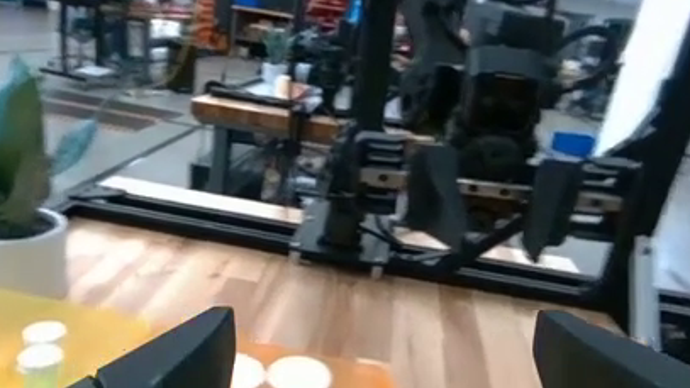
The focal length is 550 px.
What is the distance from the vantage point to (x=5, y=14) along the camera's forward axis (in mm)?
5343

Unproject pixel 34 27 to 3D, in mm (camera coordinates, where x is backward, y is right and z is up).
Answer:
(-5246, -2901, 1545)

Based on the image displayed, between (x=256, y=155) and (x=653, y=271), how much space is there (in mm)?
1691

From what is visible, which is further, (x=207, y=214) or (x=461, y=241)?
(x=207, y=214)

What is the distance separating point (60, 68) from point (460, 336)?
5.17 m

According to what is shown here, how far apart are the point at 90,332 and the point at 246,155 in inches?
66.13

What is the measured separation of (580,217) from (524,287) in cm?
36.7

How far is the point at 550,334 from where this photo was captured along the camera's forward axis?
3.91 inches

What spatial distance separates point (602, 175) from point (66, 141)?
47.6 centimetres

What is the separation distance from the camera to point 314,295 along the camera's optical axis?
64.8cm

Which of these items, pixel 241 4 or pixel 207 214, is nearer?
pixel 207 214

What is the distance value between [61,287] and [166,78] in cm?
469.7

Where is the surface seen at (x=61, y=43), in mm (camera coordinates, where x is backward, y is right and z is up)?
(-4942, -2496, 1322)

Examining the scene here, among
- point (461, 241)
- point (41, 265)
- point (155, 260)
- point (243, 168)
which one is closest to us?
point (461, 241)

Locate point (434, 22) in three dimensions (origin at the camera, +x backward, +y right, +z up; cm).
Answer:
(-60.6, 9.7, 18.3)

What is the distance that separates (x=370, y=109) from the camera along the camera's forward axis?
638 millimetres

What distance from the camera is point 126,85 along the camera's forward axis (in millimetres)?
5055

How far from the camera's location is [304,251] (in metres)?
0.72

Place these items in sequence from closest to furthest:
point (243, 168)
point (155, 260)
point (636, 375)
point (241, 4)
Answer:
point (636, 375) → point (155, 260) → point (243, 168) → point (241, 4)

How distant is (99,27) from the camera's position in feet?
16.08

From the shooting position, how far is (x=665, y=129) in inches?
25.37

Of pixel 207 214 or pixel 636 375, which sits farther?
pixel 207 214

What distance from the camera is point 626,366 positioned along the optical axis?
0.08 m
